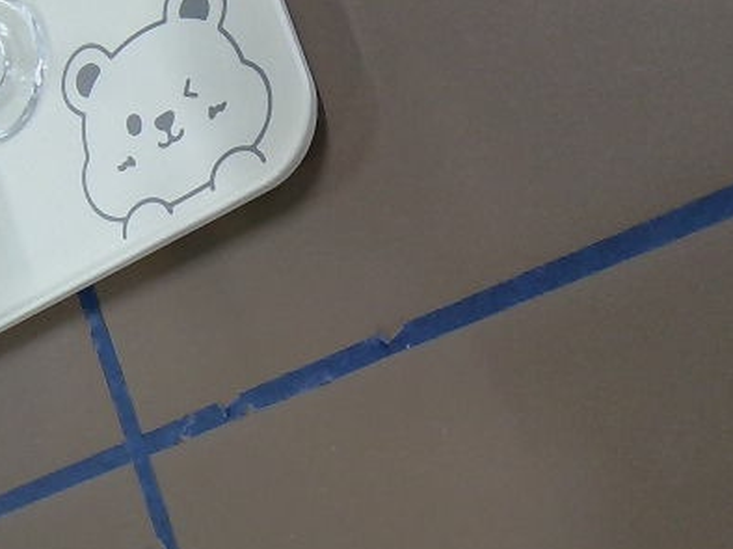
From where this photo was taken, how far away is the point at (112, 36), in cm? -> 39.1
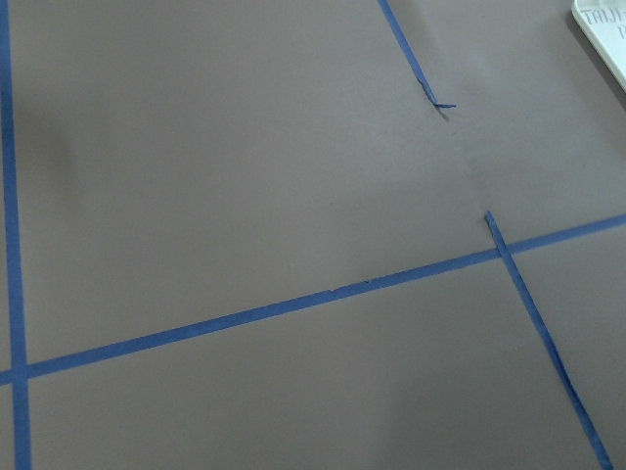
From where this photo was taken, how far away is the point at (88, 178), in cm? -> 38.7
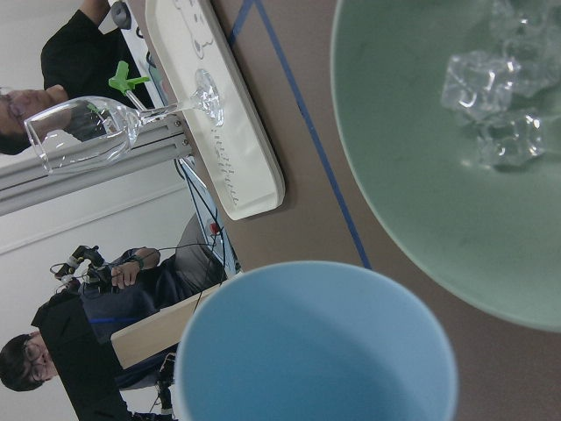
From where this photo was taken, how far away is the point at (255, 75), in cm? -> 37.0
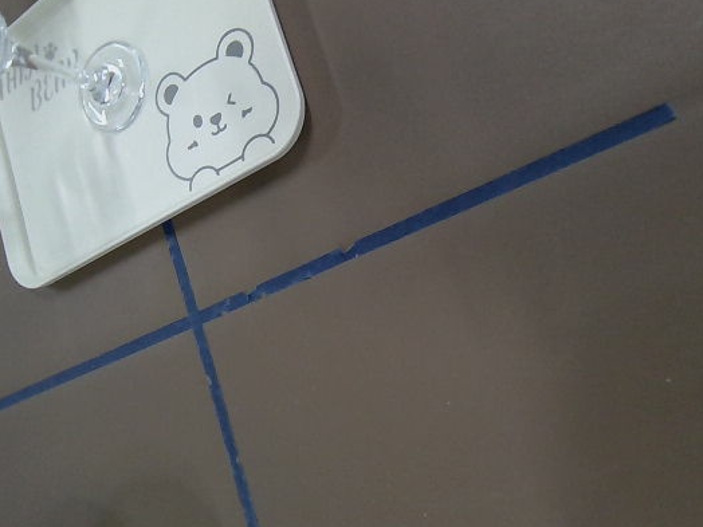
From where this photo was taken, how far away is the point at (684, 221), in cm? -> 30.6
